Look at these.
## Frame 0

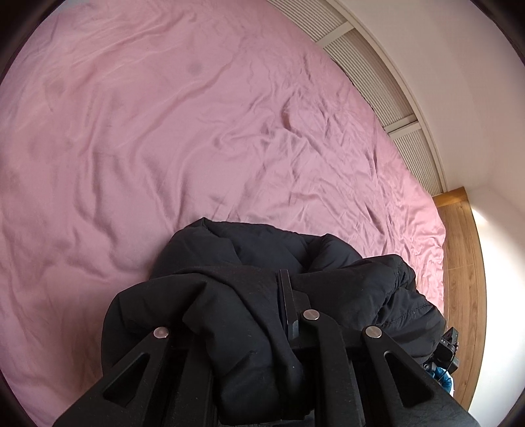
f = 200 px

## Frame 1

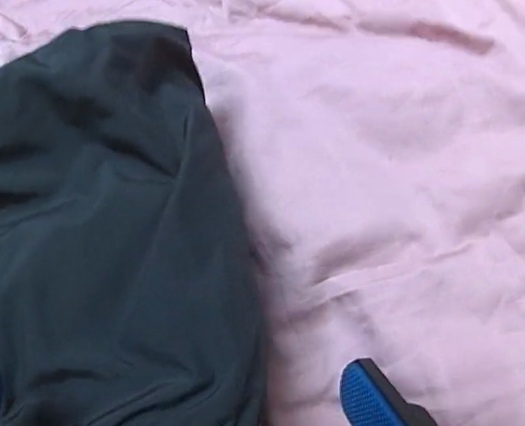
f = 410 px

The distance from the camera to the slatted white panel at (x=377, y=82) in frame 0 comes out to 33in.
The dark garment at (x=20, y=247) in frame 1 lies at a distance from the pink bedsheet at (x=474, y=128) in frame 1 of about 11in.
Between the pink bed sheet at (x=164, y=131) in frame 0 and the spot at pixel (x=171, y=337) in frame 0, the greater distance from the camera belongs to the pink bed sheet at (x=164, y=131) in frame 0.
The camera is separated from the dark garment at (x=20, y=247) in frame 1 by 7in.
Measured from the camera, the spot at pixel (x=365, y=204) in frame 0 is 20in away.
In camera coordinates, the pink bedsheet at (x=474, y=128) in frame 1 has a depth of 9in.
